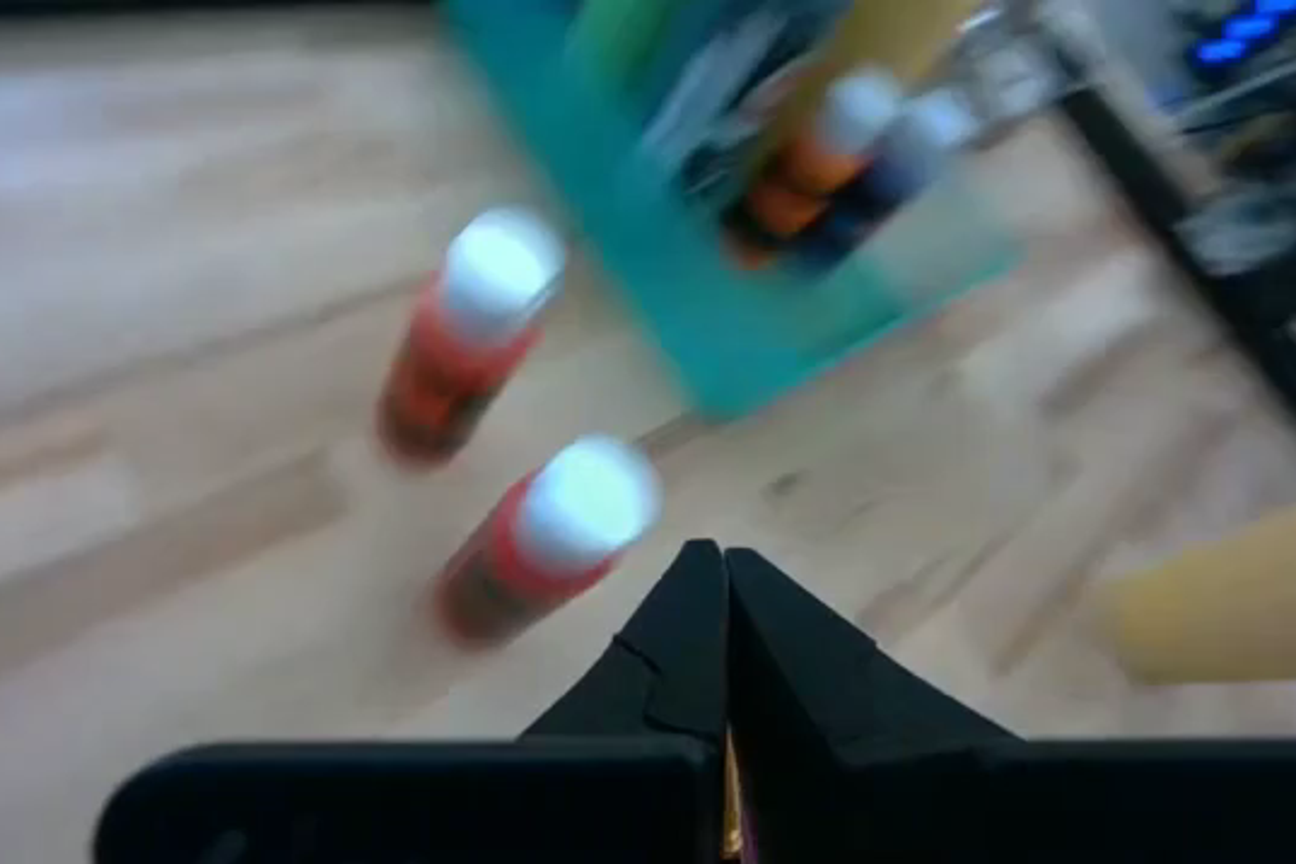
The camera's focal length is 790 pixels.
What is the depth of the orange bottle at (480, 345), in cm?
21.1
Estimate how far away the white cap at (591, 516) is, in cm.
18.4
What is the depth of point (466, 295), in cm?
19.4
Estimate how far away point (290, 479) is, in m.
0.25
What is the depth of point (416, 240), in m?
0.31
